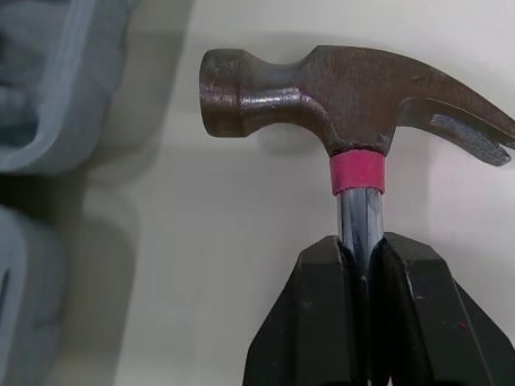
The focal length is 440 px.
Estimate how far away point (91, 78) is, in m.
0.109
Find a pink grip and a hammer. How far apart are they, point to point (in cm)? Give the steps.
Pink grip: at (354, 168), depth ≈ 9.5 cm
Hammer: at (349, 94), depth ≈ 10.0 cm
Difference in the image plane ≈ 1.7 cm
Depth difference = 10.0 - 9.5 = 0.5 cm
Straight-line distance = √(difference in the image plane² + depth difference²) = √(1.7² + 0.5²) = 1.8 cm
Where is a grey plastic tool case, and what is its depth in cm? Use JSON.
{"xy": [1, 334], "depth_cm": 9.7}
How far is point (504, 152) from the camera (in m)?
0.113
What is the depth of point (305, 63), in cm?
10.2
